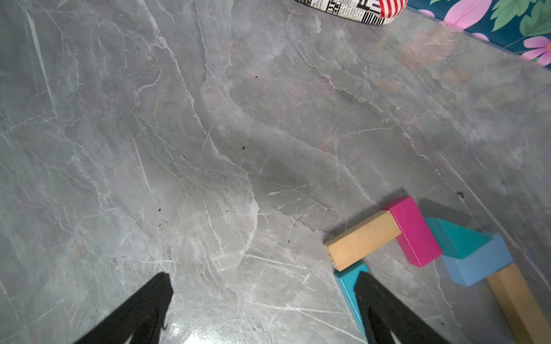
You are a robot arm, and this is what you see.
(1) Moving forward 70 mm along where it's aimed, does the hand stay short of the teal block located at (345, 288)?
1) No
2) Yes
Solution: 1) No
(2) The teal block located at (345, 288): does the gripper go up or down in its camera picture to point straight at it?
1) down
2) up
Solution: 1) down
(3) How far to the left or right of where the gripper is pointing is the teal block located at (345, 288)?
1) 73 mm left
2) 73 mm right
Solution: 2) 73 mm right
